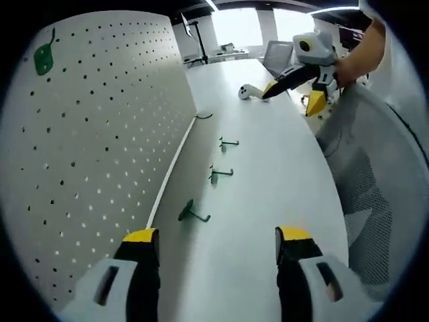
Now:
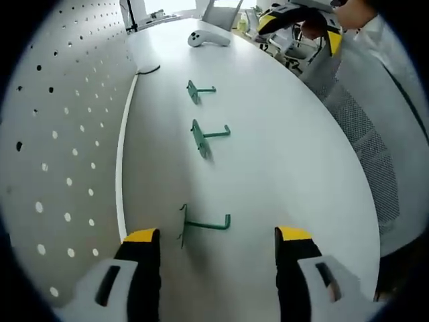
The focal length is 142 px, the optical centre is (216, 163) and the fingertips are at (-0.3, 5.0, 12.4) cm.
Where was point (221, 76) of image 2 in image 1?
[251, 132]
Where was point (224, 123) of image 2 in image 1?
[231, 167]
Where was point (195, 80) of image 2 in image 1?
[230, 133]
